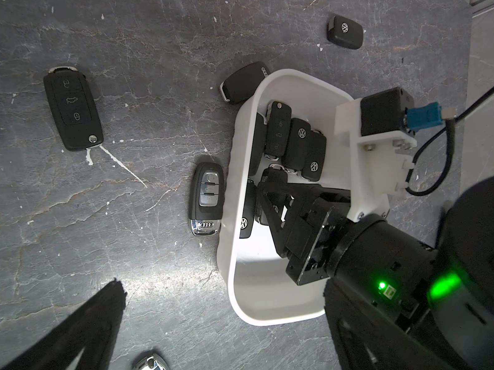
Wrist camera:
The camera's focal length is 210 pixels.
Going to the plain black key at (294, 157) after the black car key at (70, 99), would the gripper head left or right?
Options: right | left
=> right
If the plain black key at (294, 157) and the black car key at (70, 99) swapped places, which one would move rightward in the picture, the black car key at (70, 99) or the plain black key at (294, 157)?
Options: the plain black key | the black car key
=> the black car key
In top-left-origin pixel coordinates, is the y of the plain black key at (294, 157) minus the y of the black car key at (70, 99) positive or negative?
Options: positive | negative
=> positive
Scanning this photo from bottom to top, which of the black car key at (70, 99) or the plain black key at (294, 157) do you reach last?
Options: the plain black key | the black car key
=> the black car key
